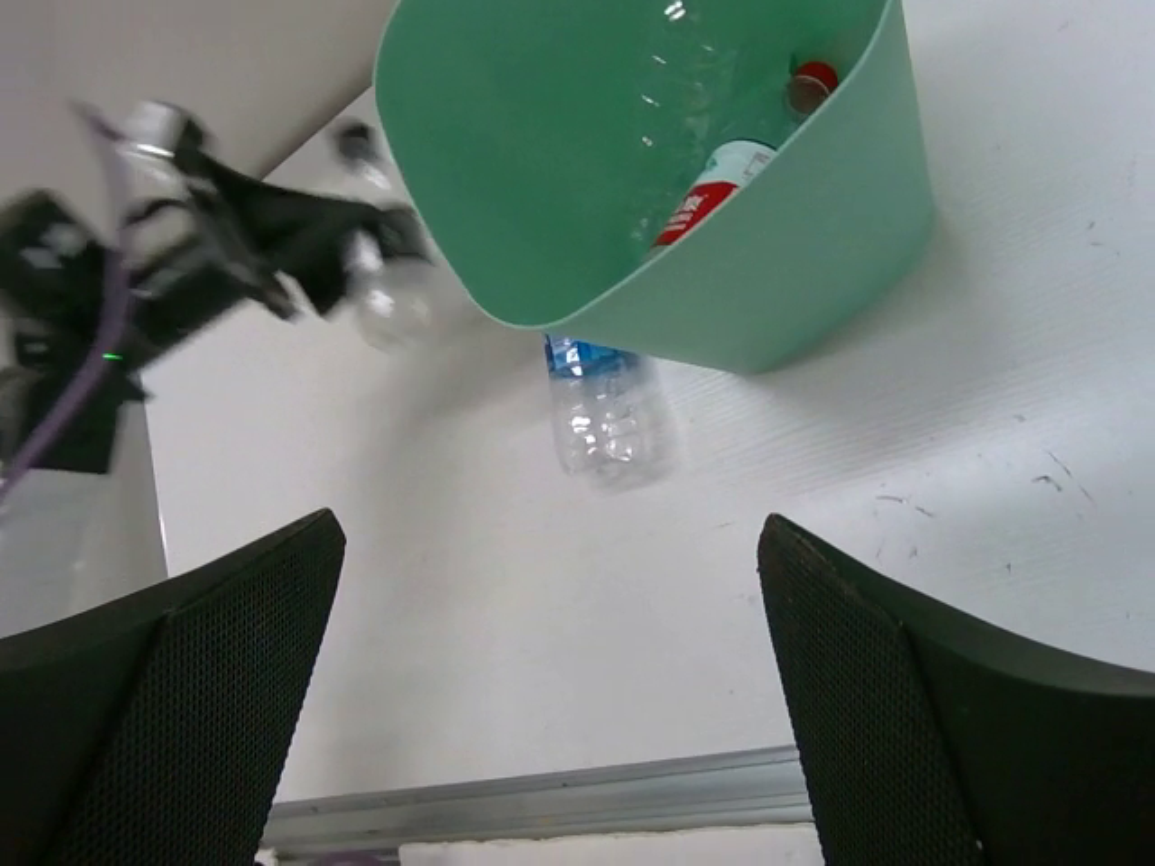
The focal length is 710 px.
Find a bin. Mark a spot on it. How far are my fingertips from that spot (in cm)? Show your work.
Where the fingertips would meet: pixel (547, 522), depth: about 14.9 cm
Bin: pixel (511, 107), depth: about 40.0 cm
Forward = object depth - fingertip depth = 40.0 - 14.9 = 25.1 cm
Right of the fingertips: about -3.1 cm
Down from the fingertips: about -20.8 cm
Straight-line distance = sqrt(forward^2 + right^2 + down^2) = sqrt(25.1^2 + (-3.1)^2 + (-20.8)^2) = 32.7 cm
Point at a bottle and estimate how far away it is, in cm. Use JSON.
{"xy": [607, 419], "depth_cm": 56.9}
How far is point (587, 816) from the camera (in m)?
0.57
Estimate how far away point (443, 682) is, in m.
0.65
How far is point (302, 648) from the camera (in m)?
0.13
